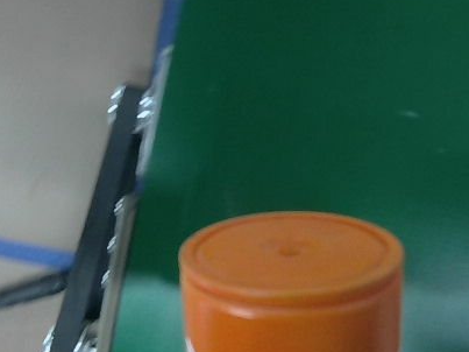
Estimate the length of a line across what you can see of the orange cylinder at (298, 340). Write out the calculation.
Physical span ~ 4.3 cm
Opposite edges: (186, 340), (398, 340)
Apparent span = 398 - 186 = 212 px
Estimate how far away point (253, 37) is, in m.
0.192
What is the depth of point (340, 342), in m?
0.099
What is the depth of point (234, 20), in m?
0.192
